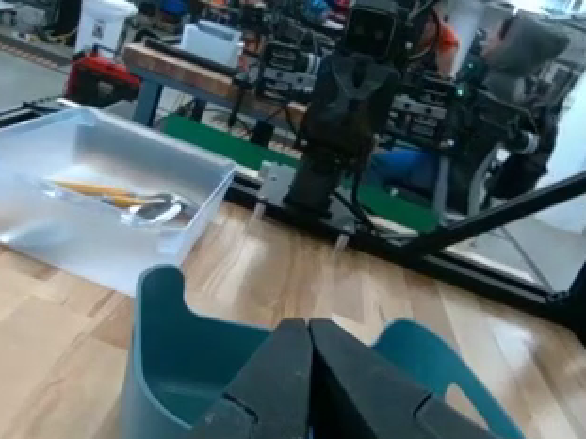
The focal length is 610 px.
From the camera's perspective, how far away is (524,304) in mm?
776

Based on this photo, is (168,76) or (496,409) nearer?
(496,409)

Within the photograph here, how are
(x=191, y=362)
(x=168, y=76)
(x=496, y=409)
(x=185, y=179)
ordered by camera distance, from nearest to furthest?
(x=496, y=409)
(x=191, y=362)
(x=185, y=179)
(x=168, y=76)

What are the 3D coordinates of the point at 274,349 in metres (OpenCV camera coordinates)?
(-0.003, 0.019, 0.090)

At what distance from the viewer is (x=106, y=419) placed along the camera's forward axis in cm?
33.7

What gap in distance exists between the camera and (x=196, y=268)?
0.559 metres

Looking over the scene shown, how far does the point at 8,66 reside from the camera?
429.3 centimetres

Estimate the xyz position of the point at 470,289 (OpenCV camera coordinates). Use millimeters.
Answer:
(220, 88, 775)

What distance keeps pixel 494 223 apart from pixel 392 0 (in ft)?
0.943

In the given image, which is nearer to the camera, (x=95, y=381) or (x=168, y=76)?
(x=95, y=381)

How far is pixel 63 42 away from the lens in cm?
499.5

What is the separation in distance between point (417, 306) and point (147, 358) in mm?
371

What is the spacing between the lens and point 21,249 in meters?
0.466

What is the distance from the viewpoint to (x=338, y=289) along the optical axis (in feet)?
2.076

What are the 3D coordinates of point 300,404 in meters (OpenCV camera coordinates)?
(0.001, 0.022, 0.072)

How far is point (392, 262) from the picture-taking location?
770mm

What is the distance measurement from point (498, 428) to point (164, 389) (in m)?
0.199

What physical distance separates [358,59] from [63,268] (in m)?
0.343

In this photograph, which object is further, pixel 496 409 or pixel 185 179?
pixel 185 179

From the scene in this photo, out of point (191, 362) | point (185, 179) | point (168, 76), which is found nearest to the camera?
point (191, 362)

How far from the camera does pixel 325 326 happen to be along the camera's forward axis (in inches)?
4.02

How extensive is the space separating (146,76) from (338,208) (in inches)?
44.96

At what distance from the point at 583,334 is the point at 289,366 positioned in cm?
77.8
